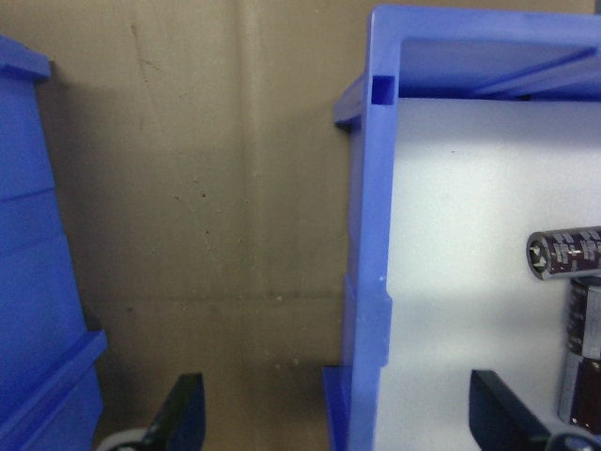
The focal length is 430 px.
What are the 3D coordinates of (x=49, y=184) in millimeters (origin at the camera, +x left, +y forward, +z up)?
(152, 259, 24)

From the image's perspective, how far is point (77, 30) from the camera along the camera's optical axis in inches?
10.01

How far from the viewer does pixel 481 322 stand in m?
0.291

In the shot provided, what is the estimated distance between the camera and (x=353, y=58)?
260 millimetres

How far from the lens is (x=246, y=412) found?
11.88 inches

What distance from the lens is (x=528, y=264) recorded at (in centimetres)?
28.2

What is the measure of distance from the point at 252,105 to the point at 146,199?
0.089 m

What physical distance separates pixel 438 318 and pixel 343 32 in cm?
19.0

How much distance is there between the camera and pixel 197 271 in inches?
11.12

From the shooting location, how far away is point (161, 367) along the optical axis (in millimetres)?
295

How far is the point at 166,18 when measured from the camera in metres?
0.255

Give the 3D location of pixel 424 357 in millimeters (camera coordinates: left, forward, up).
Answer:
(-81, 290, -89)

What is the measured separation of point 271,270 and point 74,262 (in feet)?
0.416

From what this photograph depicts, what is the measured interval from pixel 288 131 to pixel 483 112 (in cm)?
11.9

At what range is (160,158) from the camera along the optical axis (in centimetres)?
27.0

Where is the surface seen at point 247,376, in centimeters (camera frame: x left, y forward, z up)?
(3.9, 29.7, -10.3)

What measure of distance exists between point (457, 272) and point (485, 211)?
0.042 meters

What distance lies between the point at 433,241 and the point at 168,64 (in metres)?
0.196
